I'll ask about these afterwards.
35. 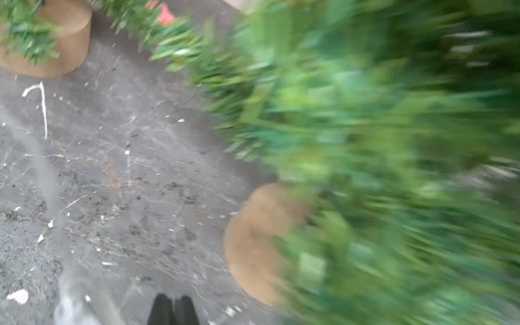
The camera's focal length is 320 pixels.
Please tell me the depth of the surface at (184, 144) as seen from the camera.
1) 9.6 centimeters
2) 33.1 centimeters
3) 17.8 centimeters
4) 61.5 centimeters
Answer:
2
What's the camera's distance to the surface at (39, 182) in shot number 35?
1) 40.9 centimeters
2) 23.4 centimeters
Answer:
2
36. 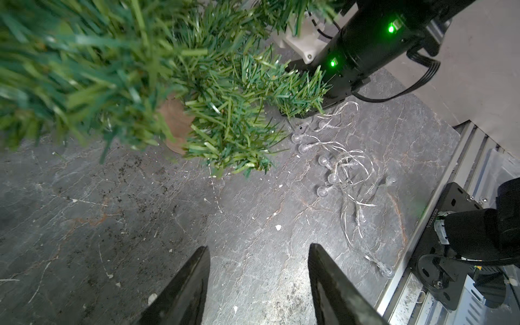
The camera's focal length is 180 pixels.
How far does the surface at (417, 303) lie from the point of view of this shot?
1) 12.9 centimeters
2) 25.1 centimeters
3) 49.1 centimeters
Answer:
2
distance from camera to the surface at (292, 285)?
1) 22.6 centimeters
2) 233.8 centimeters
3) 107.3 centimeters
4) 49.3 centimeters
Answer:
1
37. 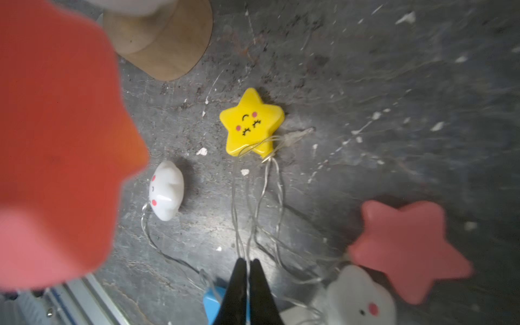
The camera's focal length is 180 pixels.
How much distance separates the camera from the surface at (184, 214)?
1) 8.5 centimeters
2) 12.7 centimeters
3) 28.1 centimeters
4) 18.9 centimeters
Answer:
4
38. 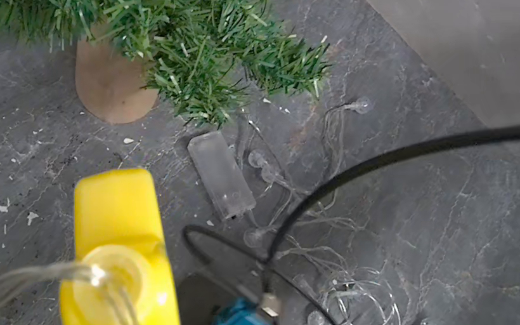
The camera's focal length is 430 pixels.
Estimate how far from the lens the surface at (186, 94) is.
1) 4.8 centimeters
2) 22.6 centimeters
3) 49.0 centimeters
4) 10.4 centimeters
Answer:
2
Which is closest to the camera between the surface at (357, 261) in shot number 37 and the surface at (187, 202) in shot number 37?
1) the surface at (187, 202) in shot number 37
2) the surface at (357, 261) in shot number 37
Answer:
2
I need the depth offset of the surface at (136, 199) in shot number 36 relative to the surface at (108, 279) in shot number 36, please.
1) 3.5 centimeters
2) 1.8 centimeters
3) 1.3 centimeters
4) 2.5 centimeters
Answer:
1
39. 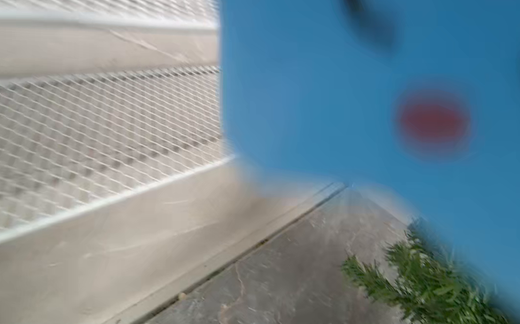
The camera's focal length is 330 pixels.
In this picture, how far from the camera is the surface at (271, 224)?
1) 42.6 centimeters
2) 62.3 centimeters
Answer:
2
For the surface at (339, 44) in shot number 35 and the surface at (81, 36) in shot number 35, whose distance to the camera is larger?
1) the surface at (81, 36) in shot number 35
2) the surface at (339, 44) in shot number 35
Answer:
1
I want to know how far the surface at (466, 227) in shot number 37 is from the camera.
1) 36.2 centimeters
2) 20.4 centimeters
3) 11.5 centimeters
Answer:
3
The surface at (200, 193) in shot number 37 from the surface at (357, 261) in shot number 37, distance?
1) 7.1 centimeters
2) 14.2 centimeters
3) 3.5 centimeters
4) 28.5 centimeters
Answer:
2
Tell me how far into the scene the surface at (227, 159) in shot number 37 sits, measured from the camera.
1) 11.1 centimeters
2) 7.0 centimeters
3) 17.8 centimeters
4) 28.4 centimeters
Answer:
3
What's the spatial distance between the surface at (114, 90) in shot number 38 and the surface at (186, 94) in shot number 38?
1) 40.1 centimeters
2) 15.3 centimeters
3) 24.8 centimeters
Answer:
2
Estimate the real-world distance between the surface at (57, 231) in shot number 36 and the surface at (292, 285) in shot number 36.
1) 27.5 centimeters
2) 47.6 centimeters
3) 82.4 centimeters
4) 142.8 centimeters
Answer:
1
